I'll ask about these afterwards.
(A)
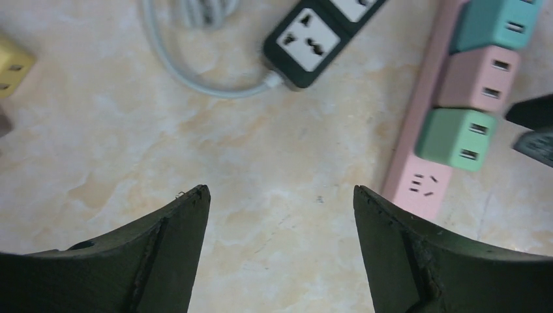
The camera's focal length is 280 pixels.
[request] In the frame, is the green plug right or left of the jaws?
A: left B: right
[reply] B
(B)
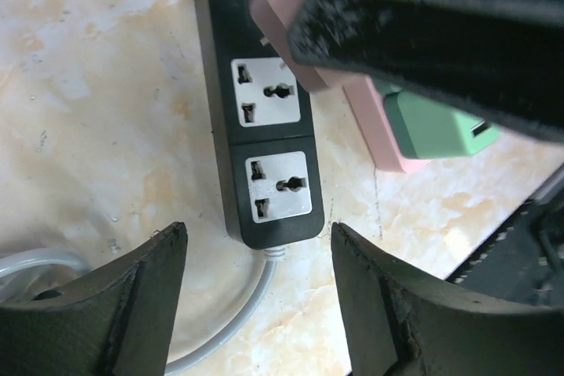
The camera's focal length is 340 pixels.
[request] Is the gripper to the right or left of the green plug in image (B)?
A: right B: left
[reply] B
